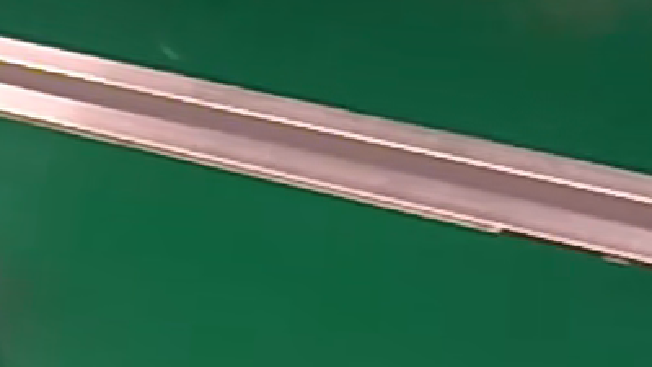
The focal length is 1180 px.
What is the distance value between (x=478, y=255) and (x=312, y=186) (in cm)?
14.8

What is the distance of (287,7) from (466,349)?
2.500 ft

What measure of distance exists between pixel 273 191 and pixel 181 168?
73mm

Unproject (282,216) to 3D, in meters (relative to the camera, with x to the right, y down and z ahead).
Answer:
(-0.033, 0.025, 0.920)

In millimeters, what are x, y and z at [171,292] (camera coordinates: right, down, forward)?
(-118, 83, 916)

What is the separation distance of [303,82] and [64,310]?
72.3 centimetres

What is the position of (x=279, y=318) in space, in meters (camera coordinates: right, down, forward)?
(-0.035, 0.103, 0.914)

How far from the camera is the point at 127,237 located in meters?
0.92

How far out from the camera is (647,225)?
2.952 ft

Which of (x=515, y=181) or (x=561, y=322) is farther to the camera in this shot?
(x=515, y=181)

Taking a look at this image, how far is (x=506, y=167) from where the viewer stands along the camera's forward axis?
3.165ft

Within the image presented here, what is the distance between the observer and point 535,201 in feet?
3.02

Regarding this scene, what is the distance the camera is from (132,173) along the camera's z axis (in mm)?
918

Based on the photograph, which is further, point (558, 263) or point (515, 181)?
point (515, 181)

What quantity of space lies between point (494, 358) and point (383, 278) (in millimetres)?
103

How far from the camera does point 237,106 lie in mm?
1072

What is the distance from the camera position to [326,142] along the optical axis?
1.00 meters

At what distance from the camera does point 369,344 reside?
898 millimetres

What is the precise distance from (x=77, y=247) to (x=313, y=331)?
7.49 inches

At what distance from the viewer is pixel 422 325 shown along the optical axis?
0.89m
